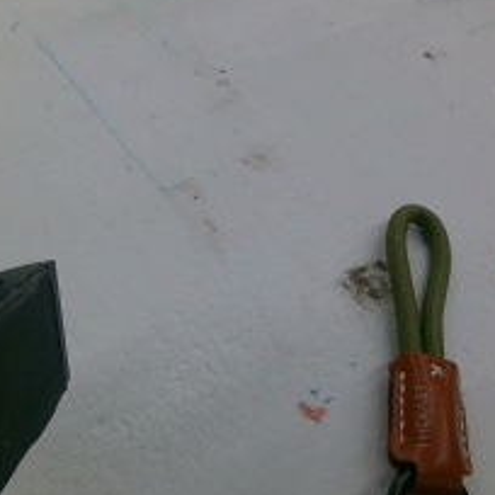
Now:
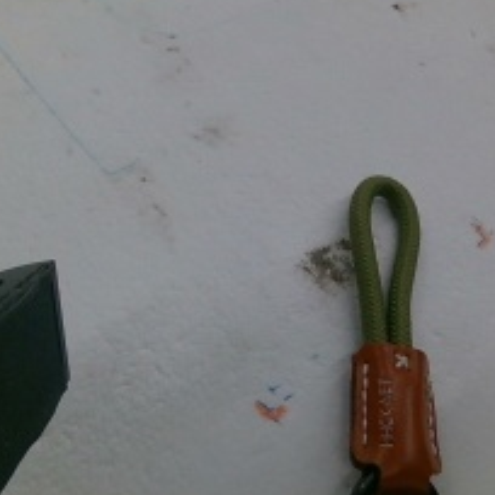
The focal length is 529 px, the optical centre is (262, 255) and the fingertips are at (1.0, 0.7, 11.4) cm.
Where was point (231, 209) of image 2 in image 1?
[277, 228]
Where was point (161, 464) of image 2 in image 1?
[210, 454]
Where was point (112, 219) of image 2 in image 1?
[167, 231]
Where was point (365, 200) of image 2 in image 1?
[401, 225]
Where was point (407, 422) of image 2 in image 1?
[442, 425]
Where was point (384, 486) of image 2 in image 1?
[420, 482]
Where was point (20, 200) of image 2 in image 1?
[83, 209]
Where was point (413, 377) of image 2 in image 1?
[446, 385]
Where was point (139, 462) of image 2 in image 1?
[190, 451]
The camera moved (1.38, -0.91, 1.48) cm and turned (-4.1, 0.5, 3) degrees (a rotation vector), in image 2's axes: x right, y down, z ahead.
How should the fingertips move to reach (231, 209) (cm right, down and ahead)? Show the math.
Same point in image 1: (277, 228)
Lens distortion: small
Corrected for the turn = (277, 228) rotated by (4.1, -0.5, -3) degrees = (270, 189)
Disparity in x = 270 - 231 = 39 px
Pixels from centre = 270 - 262 = 8 px
Depth = (focal length * move right - pixels from centre * move ahead) / disparity = (529 * 1.38 - 8 * 1.48) / 39 = (730.02 - 11.84) / 39 = 718.18 / 39 = 18.4 cm
Right of the camera = (x - centre x) * depth / focal length = (231 - 262) * 18.4 / 529 = -1.1 cm
Down from the camera = (y - centre y) * depth / focal length = (209 - 255) * 18.4 / 529 = -1.6 cm
Offset = (right, down, depth) - fingertips = (-1.1, -1.6, 18.4) - (1.0, 0.7, 11.4) = (-2.1, -2.3, 7.0) cm
Between the fingers? no
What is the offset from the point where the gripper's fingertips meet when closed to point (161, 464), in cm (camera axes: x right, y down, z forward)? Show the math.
Same point in image 1: (210, 454)
Lens distortion: small
Corrected for the turn = (210, 454) rotated by (4.1, -0.5, -3) degrees = (216, 414)
Disparity in x = 216 - 161 = 55 px
Pixels from centre = 216 - 262 = -46 px
Depth = (focal length * move right - pixels from centre * move ahead) / disparity = (529 * 1.38 - (-46) * 1.48) / 55 = (730.02 - (-68.08)) / 55 = 798.1 / 55 = 14.5 cm
Right of the camera = (x - centre x) * depth / focal length = (161 - 262) * 14.5 / 529 = -2.8 cm
Down from the camera = (y - centre y) * depth / focal length = (464 - 255) * 14.5 / 529 = 5.7 cm
Offset = (right, down, depth) - fingertips = (-2.8, 5.7, 14.5) - (1.0, 0.7, 11.4) = (-3.8, 5.0, 3.1) cm
Between the fingers? no
